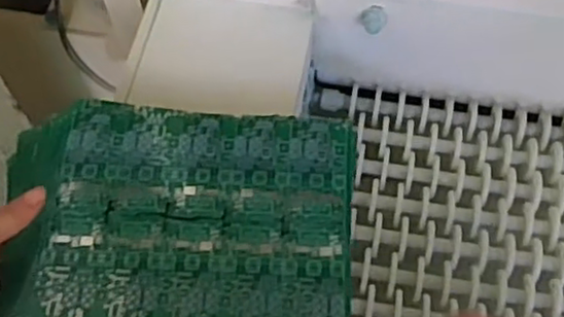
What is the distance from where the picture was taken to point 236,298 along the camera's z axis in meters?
0.473

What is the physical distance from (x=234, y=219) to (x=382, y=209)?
0.655ft

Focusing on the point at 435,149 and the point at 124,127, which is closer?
the point at 124,127

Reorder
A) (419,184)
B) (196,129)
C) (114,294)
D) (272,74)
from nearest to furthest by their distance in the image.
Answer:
(114,294), (196,129), (272,74), (419,184)

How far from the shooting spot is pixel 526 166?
675 mm

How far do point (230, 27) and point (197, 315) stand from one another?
27.5 centimetres

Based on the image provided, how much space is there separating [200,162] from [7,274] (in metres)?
0.155

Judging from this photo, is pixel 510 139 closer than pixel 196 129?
No

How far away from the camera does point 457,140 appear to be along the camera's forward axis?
67.8cm

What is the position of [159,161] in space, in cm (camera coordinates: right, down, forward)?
(-9.1, 0.2, 52.2)

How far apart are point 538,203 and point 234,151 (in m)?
0.308

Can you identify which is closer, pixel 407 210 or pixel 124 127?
pixel 124 127

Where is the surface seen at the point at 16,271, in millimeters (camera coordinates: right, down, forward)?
(-185, 79, 492)

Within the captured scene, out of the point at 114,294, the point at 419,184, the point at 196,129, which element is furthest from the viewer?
the point at 419,184

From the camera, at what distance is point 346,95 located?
2.320 feet

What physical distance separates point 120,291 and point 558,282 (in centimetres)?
38.4

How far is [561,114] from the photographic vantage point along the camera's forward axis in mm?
703

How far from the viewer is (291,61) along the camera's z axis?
0.608 meters

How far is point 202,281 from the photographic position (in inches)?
18.82

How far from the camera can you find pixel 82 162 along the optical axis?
0.522m

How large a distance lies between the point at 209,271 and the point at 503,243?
29.7 cm

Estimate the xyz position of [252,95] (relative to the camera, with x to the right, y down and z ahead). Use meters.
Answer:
(-0.025, -0.054, 0.594)

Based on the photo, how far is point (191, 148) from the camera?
52.5cm
